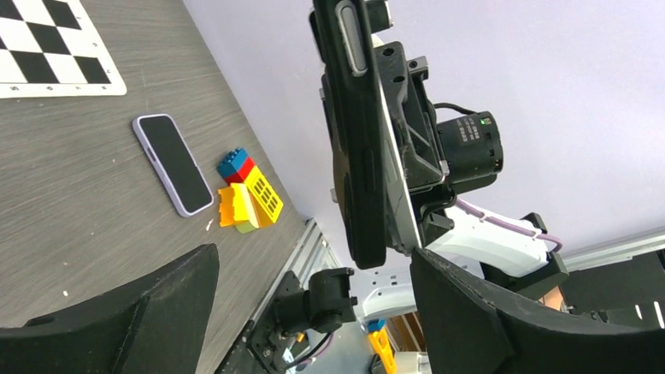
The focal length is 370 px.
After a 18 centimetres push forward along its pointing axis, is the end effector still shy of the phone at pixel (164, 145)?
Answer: yes
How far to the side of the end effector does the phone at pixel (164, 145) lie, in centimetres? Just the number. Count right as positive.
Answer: -21.6
